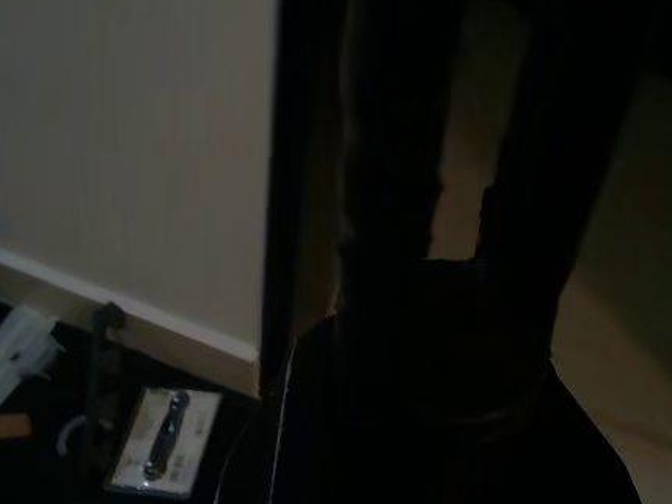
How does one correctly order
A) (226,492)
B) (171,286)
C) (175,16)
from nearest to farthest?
(226,492) < (175,16) < (171,286)

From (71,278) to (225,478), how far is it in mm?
761

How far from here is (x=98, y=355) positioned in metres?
0.73

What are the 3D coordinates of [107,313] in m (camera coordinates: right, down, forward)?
(-0.266, 0.071, 0.746)

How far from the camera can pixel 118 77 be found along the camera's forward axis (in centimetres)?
51.9

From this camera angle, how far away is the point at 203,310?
71.7 centimetres

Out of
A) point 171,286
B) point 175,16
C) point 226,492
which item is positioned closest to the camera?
point 226,492

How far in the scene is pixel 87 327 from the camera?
2.647ft

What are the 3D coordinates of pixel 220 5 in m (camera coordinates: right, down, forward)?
(-0.082, -0.173, 0.441)

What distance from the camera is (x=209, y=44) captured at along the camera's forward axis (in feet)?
1.53

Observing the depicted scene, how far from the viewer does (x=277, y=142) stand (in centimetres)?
51.0

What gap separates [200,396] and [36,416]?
0.18m

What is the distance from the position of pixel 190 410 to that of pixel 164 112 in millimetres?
371

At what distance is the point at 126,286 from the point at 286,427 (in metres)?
0.71

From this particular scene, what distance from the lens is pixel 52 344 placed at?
0.80m

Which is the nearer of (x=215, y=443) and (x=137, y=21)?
(x=137, y=21)

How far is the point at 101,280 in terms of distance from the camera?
0.75 metres

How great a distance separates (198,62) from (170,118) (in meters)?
0.07

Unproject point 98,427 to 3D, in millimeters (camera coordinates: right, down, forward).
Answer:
(-266, 196, 719)

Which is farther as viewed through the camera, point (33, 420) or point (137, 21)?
point (33, 420)

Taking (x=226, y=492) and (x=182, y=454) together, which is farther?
(x=182, y=454)

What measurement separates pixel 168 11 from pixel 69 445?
0.50m

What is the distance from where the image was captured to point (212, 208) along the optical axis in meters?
0.59
